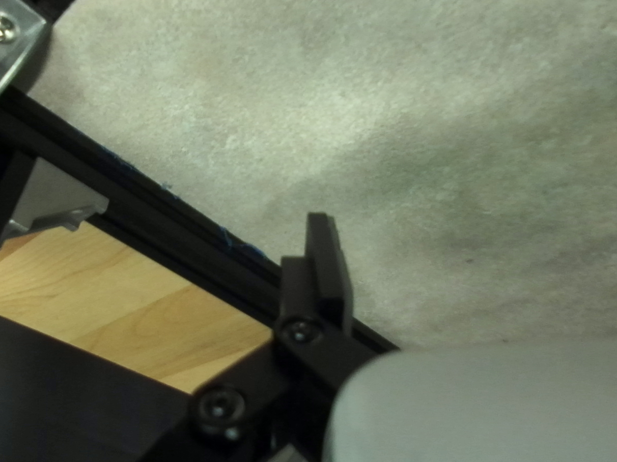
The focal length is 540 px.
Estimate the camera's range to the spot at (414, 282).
26.7 cm from the camera.
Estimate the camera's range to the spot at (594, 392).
7.7 cm from the camera.
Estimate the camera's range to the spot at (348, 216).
22.6 cm from the camera.
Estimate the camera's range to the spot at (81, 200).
17.7 cm from the camera.
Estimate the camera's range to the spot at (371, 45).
16.3 cm from the camera.
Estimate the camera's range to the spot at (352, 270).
25.8 cm from the camera.
